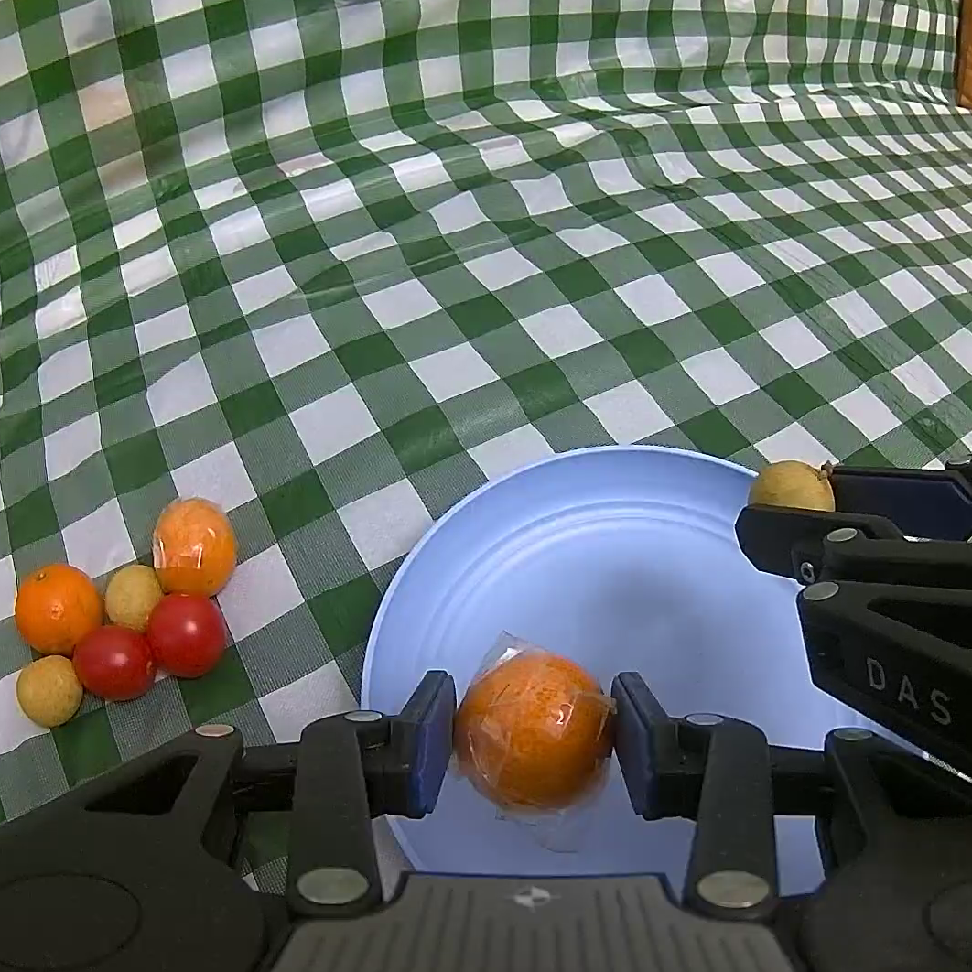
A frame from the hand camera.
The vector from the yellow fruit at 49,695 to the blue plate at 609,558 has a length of 22.5 centimetres.
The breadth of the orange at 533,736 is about 3.3 centimetres.
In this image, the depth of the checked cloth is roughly 37.1 centimetres.
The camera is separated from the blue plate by 26.5 centimetres.
